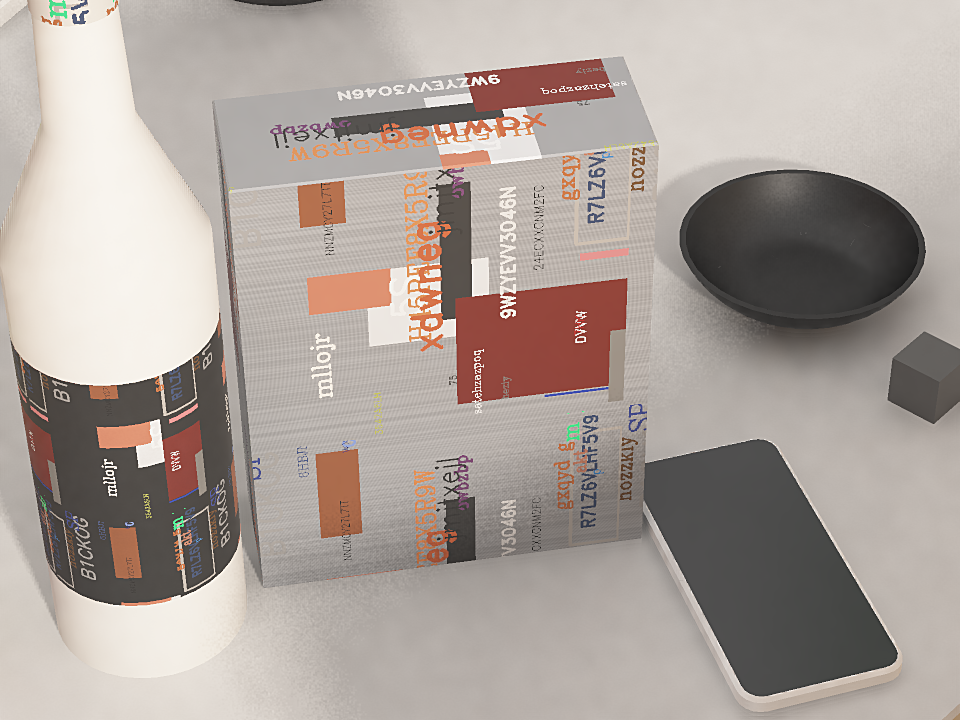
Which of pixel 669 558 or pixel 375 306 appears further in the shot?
pixel 669 558

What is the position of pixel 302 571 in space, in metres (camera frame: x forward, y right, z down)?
(1.034, -0.071, 0.085)

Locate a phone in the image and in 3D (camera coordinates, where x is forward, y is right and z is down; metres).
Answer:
(764,577), at (1.028, 0.114, 0.087)

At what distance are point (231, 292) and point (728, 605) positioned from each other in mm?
231

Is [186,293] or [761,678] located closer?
[186,293]

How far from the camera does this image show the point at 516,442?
3.314 feet

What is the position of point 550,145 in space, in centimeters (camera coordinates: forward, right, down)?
(92.9, 2.5, -7.7)

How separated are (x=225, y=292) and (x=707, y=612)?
298 millimetres

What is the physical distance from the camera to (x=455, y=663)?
3.297 ft

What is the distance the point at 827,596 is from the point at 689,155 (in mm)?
314

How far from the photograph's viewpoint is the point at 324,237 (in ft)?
3.048

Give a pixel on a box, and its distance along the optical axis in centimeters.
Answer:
(440, 315), 96.2 centimeters

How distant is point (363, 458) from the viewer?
1001 mm

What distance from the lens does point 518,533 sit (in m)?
1.042

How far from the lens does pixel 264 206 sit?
0.916 meters

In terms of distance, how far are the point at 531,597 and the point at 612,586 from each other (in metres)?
0.033

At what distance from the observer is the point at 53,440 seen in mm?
930

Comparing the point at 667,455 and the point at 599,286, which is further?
the point at 667,455

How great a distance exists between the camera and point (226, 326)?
1165 millimetres
